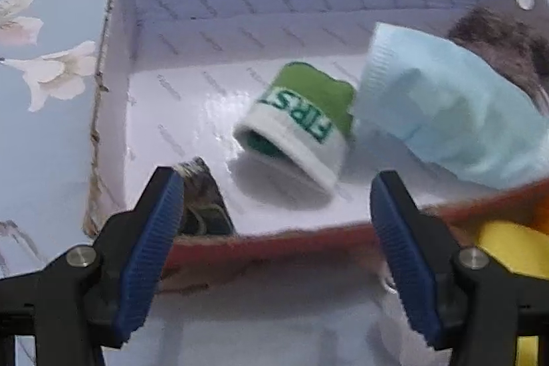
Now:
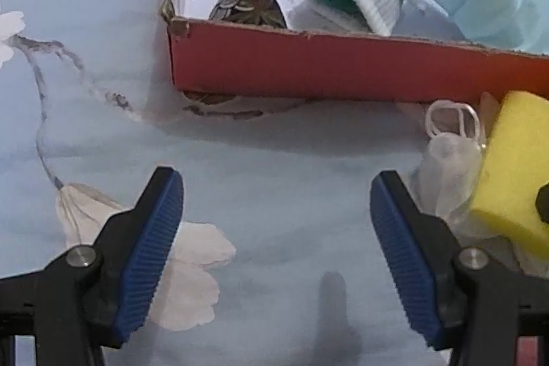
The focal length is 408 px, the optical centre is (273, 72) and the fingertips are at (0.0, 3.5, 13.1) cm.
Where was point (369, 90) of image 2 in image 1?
[317, 249]
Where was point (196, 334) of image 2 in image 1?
out of view
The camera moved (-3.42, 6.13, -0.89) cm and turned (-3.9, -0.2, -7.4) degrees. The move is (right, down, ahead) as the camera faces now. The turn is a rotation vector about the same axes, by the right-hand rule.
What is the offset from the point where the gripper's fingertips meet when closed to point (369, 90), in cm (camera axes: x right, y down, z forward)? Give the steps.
Same point in image 1: (317, 249)
Lens distortion: too large to triangulate
Estimated depth: about 18.0 cm
Right of the camera = (x - centre x) * depth / focal length = (369 - 273) * 18.0 / 408 = 4.2 cm
Down from the camera = (y - centre y) * depth / focal length = (90 - 72) * 18.0 / 408 = 0.8 cm
From the fingertips = (right, down, depth) - fingertips = (4.2, 0.8, 18.0) - (0.0, 3.5, 13.1) = (4.2, -2.7, 4.9) cm
If I closed now, would that point be between the fingertips? no
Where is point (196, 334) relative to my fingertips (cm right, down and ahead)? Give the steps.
Same point in image 1: out of view, so can't triangulate
Estimated depth: about 11.8 cm
Right of the camera: about -2.7 cm
Down from the camera: about 9.1 cm
From the fingertips = (right, down, depth) - fingertips = (-2.7, 9.1, 11.8) - (0.0, 3.5, 13.1) = (-2.7, 5.6, -1.3) cm
If I closed now, would that point be between the fingertips? no
